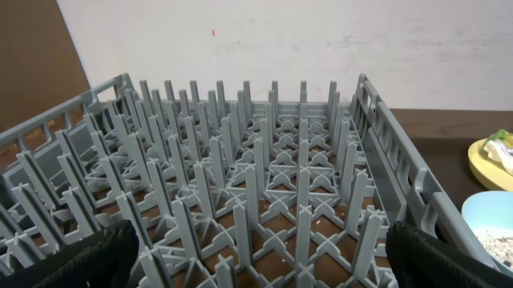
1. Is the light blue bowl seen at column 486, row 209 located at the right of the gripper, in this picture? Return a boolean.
true
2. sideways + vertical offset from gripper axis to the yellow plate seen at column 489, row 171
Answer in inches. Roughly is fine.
13 inches to the right and 5 inches down
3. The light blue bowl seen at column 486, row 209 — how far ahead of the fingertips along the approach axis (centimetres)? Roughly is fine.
15 centimetres
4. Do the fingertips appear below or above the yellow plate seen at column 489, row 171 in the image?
below
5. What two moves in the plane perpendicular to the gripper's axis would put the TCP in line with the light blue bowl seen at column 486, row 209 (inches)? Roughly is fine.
10 inches to the right and 5 inches down
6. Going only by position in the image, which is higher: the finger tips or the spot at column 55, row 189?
the spot at column 55, row 189
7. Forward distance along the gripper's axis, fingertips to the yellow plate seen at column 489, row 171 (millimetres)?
243 millimetres
